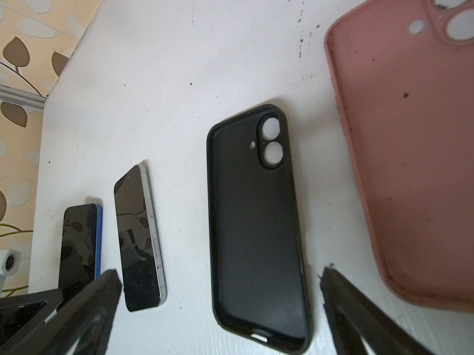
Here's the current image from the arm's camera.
How far do the arm's fingertips sit from the black case at (260, 293) (inches)? Return JSON.
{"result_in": 2.8}
From where the fingers are now, what move reaches the pink phone case at (428, 90)? Give all three directions. [inches] Return JSON. Use signs: + is left and down and forward.
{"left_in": -4.2, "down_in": -2.7, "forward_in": 1.9}
How far does the blue phone sit to either side of the jaws (inches)? Return JSON. Positive means left.
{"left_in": 8.4}
Project the fingertip-to-blue phone vector onto the approach axis: how long is it (inches)? Return JSON.
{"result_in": 7.4}
